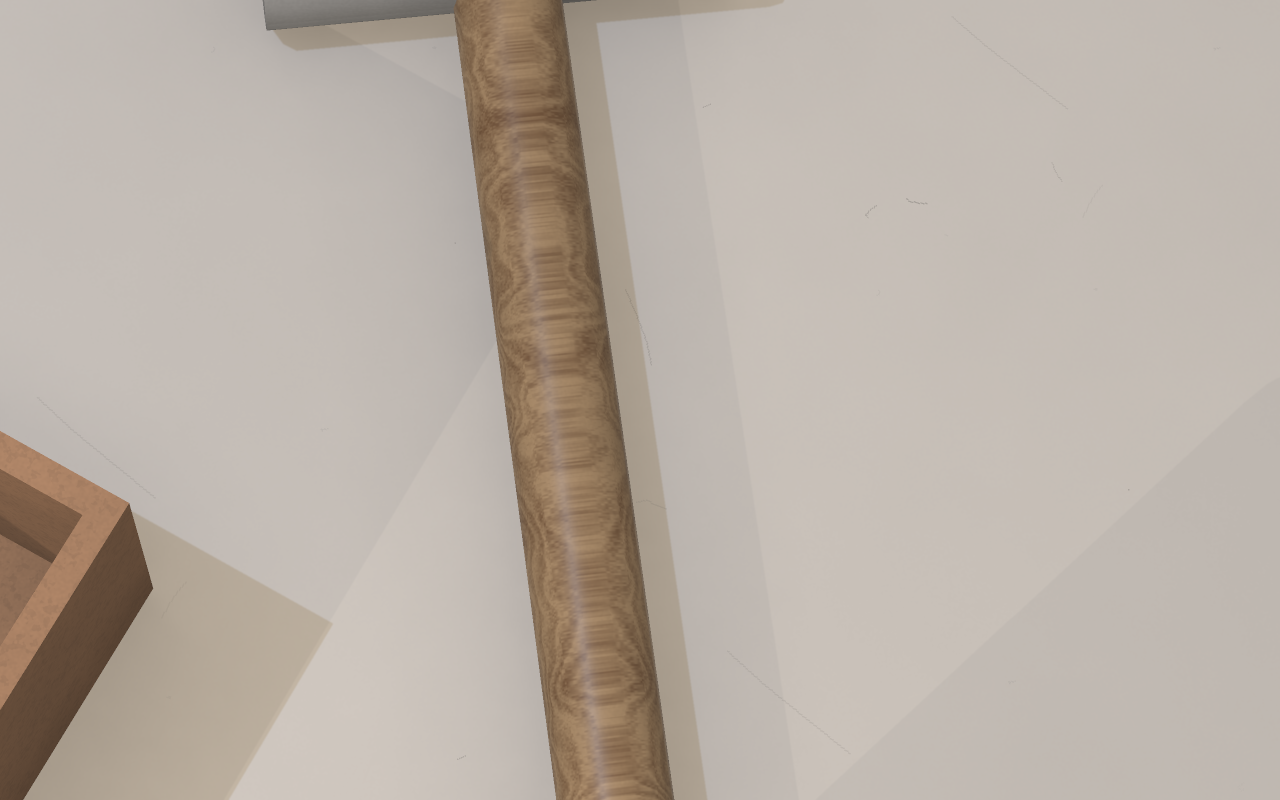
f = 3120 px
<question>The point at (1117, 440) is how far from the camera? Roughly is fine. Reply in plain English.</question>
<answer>Measured from the camera, the point at (1117, 440) is 28in away.</answer>
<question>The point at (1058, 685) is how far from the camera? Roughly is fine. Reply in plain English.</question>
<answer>Measured from the camera, the point at (1058, 685) is 27in away.</answer>
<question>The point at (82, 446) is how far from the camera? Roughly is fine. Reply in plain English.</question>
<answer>Measured from the camera, the point at (82, 446) is 27in away.</answer>
